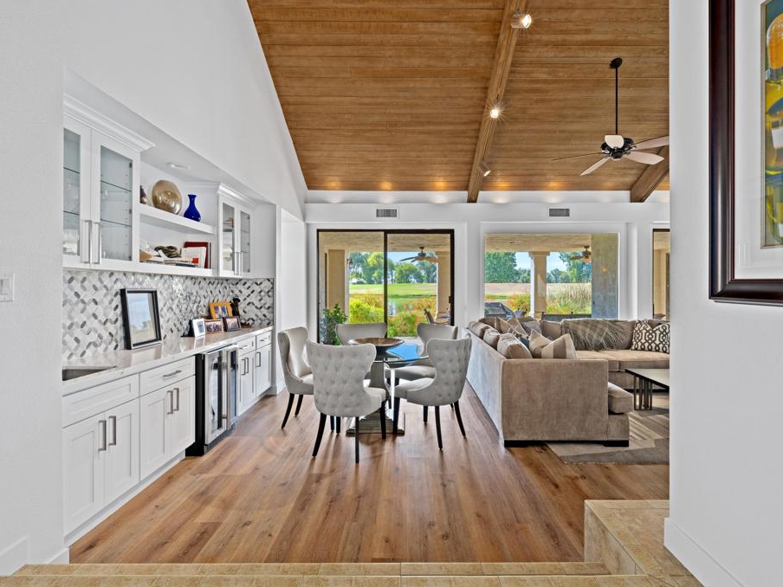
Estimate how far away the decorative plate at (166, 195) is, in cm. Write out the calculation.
Opposite edges: (166, 180), (166, 212)
Physical span ≈ 30.0 cm
Span in the image = 212 - 180 = 32 px
Focal length ≈ 390 px
Distance from the camera = focal length × physical span / span in the image = 390 × 30.0 / 32 = 365.6 cm
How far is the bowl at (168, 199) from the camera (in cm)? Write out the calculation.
Opposite edges: (166, 180), (166, 212)
Physical span ≈ 30.0 cm
Span in the image = 212 - 180 = 32 px
Distance from the camera = focal length × physical span / span in the image = 390 × 30.0 / 32 = 365.6 cm
